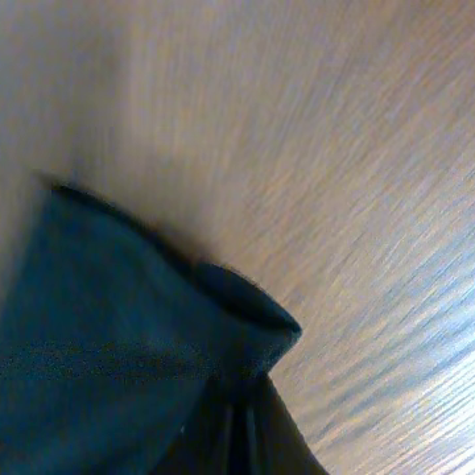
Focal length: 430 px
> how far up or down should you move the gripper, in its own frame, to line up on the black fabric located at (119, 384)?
Move 4.3 centimeters down.
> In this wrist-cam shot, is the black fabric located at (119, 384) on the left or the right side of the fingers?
From what I can see, left.
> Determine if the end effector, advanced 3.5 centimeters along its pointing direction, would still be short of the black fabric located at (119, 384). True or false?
true
